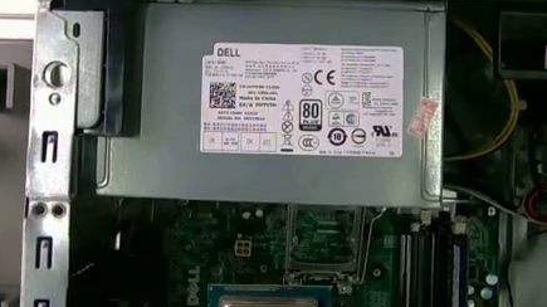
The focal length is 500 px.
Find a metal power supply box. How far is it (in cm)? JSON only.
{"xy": [281, 98], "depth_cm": 19.2}
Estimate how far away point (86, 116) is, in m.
0.181
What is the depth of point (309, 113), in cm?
19.1
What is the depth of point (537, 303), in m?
0.334
